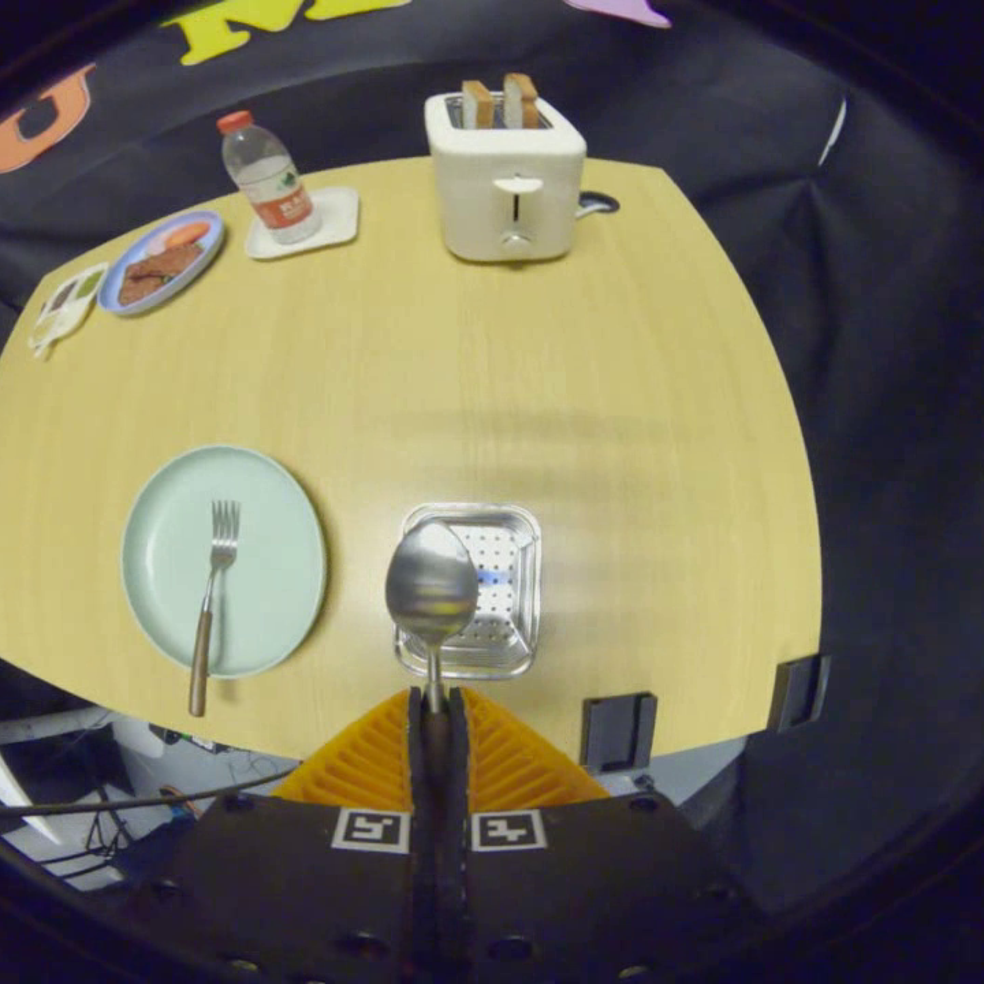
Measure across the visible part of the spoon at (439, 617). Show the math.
Physical span: about 3.0 cm
Edge pixels: (392, 617), (472, 617)
Apparent span = 472 - 392 = 80 px
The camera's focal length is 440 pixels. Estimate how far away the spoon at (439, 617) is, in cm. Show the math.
Distance from the camera = focal length * physical span / apparent span = 440 * 3.0 / 80 = 16.5 cm
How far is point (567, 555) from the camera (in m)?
0.313
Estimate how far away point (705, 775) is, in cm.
84.0
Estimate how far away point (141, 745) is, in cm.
93.0
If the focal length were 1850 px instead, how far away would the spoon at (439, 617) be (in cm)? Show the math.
Distance from the camera = focal length * physical span / apparent span = 1850 * 3.0 / 80 = 69.4 cm
